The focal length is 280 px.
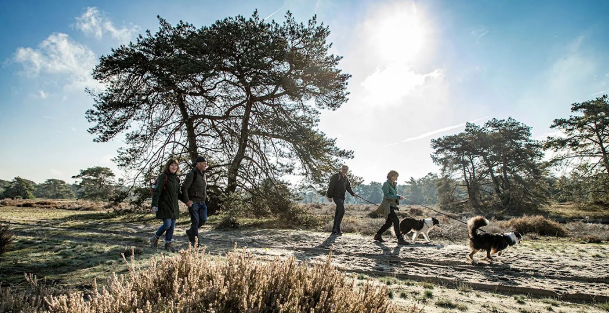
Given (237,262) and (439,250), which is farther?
(439,250)

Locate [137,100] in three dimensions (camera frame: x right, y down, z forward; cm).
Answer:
(-844, -281, 1400)

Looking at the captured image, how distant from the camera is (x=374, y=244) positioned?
7.67 metres

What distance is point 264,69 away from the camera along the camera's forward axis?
13.7 metres

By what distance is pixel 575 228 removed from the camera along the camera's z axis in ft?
40.2

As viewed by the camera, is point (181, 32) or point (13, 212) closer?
point (181, 32)

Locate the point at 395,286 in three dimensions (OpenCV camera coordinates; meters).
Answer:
(1.33, 1.90, 4.06)

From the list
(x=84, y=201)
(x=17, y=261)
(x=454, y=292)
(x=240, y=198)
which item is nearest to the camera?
(x=454, y=292)

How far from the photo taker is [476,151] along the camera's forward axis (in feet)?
102

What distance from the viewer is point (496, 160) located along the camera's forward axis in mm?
28906

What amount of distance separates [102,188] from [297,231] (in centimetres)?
3711

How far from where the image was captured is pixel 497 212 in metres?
25.8

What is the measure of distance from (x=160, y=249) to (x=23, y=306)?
156 inches

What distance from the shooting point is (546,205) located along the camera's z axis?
26.9 meters

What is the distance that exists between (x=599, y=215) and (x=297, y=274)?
29958 millimetres

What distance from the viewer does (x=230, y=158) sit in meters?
14.0

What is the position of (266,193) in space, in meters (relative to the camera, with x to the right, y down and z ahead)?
(-1.82, 1.77, 13.15)

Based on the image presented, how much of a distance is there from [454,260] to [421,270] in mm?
1119

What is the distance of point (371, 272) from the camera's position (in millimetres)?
4902

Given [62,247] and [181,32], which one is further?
[181,32]

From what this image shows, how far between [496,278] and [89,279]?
20.1 ft

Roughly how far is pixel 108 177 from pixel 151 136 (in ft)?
147

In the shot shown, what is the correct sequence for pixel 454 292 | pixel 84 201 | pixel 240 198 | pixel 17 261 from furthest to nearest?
pixel 84 201
pixel 240 198
pixel 17 261
pixel 454 292
